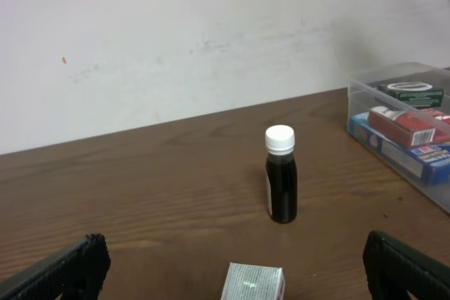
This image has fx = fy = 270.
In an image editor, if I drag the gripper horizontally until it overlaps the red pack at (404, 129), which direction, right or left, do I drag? right
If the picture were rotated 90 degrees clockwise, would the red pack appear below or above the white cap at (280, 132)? below
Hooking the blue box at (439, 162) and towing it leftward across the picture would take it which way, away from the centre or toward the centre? toward the centre
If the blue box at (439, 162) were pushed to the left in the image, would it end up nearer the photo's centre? yes
